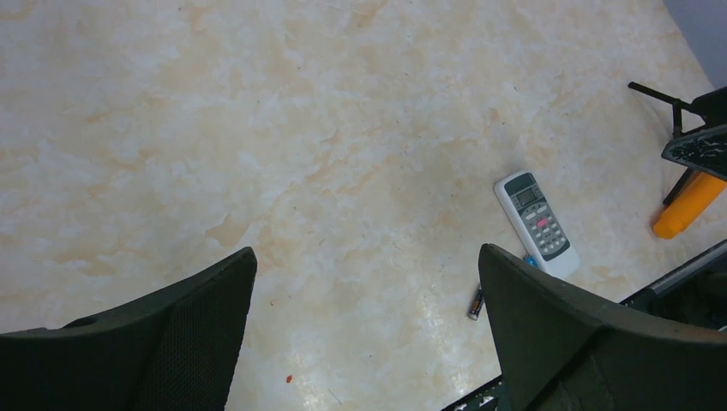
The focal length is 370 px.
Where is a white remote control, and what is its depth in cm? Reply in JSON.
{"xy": [521, 197], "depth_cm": 43.5}
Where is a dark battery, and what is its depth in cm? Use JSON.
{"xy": [473, 307], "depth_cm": 40.0}
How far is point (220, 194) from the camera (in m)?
0.37
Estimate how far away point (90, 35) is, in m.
0.37
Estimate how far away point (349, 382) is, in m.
0.35
